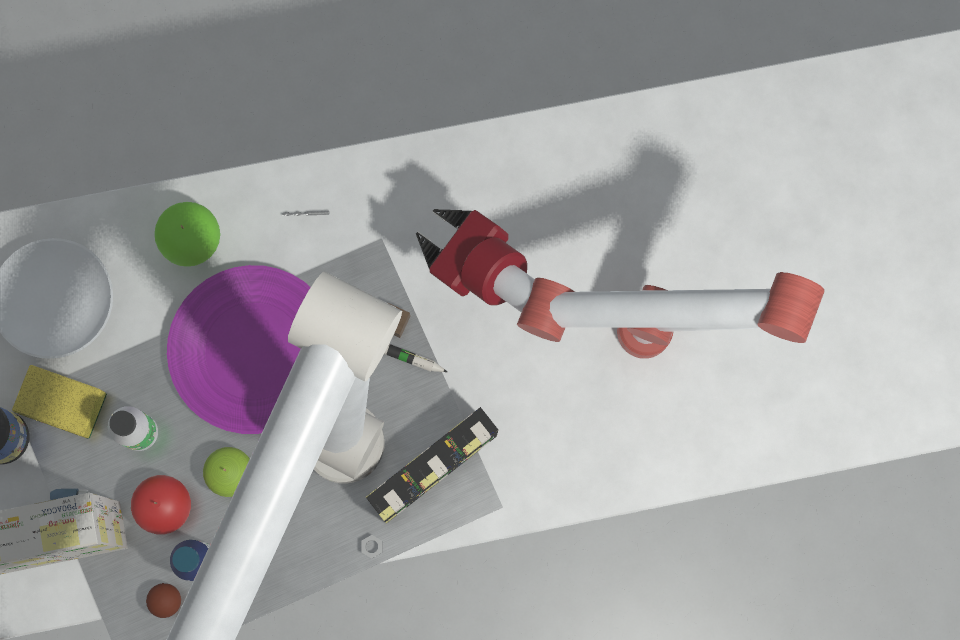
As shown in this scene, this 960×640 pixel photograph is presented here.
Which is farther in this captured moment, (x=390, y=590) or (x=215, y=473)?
(x=390, y=590)

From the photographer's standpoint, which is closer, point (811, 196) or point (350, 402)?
point (350, 402)

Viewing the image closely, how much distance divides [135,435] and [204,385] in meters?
0.13

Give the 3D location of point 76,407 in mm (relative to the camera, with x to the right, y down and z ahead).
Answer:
(-504, 109, 2170)

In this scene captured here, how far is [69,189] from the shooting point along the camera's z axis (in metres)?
3.01

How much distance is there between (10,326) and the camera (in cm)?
221.0

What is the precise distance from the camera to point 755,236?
226.1 cm

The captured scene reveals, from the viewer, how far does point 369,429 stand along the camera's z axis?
6.736 feet

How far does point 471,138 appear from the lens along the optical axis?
2276 millimetres

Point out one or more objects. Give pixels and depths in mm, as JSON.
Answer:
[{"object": "sponge", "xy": [59, 401], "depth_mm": 2171}, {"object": "nut", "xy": [364, 546], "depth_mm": 2174}]

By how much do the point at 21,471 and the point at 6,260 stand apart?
0.27m

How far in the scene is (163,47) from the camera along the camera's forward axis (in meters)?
3.06

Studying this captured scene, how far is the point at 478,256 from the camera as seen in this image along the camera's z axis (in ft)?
6.59

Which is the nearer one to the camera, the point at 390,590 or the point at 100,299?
the point at 100,299

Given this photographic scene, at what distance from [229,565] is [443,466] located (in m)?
0.52

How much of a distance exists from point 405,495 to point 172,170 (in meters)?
1.12

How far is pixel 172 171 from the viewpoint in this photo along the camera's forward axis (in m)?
3.02

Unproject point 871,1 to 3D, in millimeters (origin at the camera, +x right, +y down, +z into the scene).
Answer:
(696, -566, 3088)
